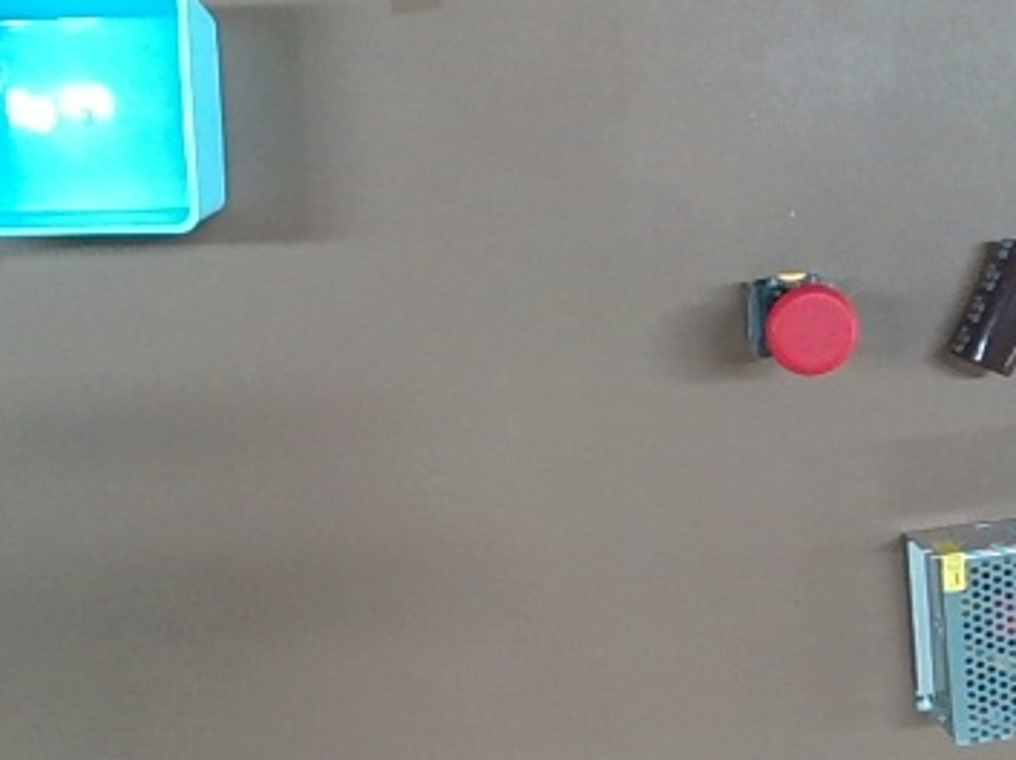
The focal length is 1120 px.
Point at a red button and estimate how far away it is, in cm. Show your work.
Pixel: (815, 315)
Edges: (767, 331), (859, 331)
Size in the image = 859 - 767 = 92 px
True size ≈ 3.9 cm
Depth = focal length × true size / size in the image = 1120 × 3.9 / 92 = 47.5 cm
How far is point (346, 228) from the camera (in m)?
0.54
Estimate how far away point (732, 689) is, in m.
0.58
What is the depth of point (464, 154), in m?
0.53
